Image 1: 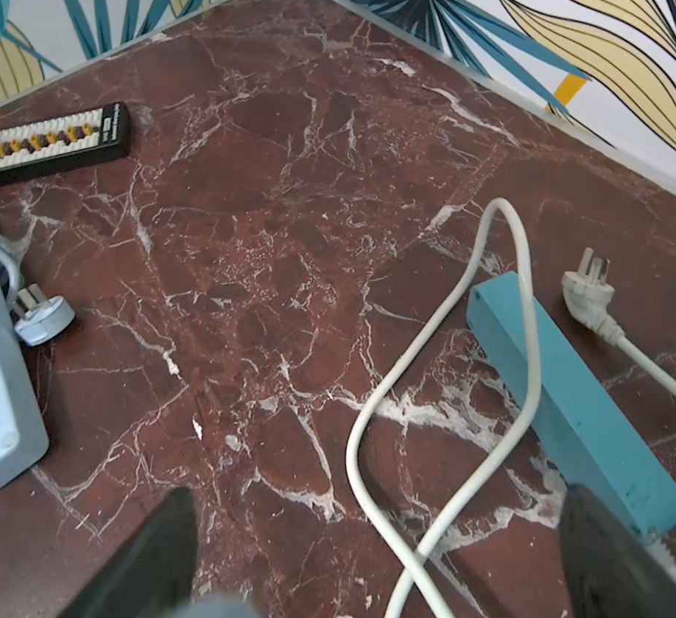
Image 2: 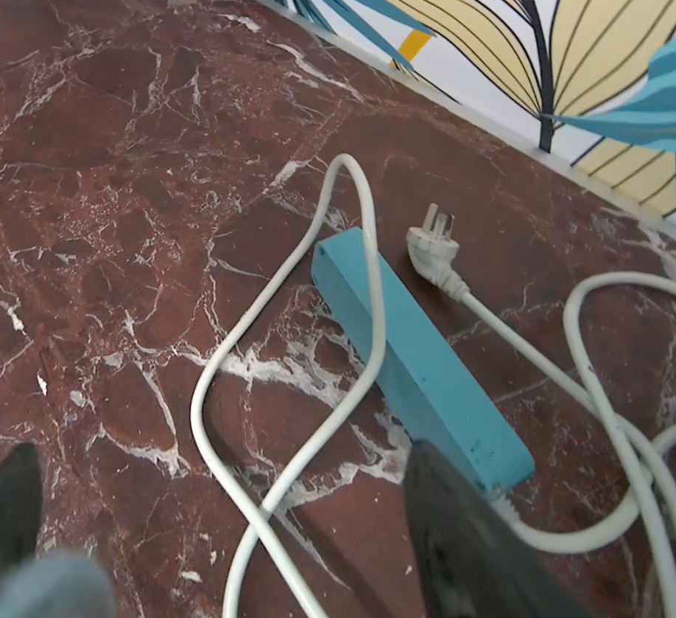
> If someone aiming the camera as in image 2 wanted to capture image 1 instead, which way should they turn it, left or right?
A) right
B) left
B) left
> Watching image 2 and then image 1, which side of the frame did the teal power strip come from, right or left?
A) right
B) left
B) left
